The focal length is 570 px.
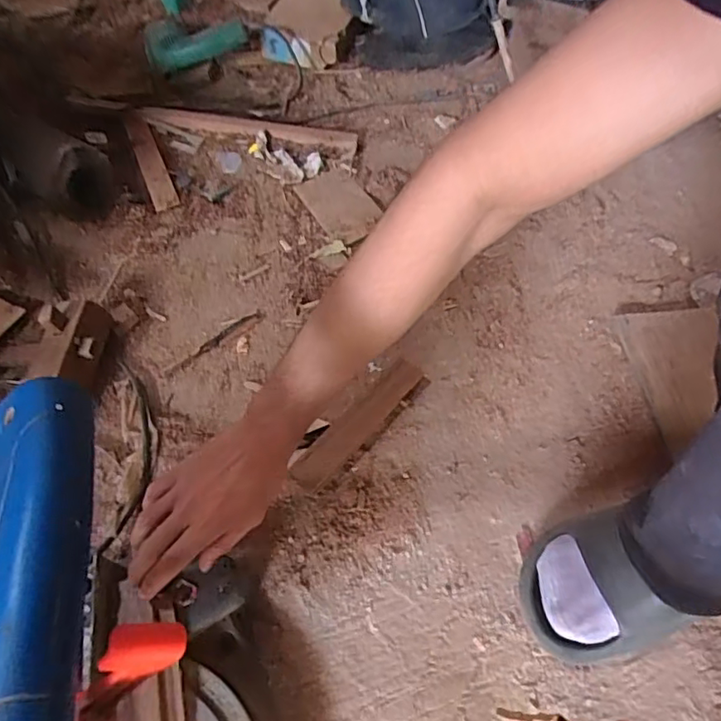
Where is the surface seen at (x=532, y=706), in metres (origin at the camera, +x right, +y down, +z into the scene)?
(0.142, 0.286, 0.468)

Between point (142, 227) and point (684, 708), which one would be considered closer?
point (684, 708)

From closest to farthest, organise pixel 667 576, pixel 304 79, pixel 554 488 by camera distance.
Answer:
pixel 667 576
pixel 554 488
pixel 304 79

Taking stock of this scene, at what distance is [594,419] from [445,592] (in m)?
0.253

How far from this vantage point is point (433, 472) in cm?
58.9

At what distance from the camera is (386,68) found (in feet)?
3.305

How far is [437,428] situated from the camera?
0.620 metres

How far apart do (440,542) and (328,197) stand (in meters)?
0.508

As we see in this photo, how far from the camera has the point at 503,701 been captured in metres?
0.471

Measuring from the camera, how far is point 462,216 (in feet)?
1.100

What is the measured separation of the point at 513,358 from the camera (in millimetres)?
672

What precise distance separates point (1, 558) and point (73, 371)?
0.470 metres

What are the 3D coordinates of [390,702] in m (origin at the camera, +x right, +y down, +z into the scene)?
(0.025, 0.288, 0.473)

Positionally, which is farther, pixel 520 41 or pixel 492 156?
pixel 520 41

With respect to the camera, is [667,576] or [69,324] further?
[69,324]

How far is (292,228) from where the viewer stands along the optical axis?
0.804m

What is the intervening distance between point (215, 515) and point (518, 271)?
1.615ft

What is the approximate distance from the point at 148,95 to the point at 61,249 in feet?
1.198

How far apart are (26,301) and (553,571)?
711mm

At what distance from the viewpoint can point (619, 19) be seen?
0.818 ft

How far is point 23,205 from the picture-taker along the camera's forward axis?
0.793m

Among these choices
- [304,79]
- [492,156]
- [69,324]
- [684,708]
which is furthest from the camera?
[304,79]

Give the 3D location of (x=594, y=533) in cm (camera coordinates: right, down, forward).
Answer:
(21.1, 15.6, 51.3)
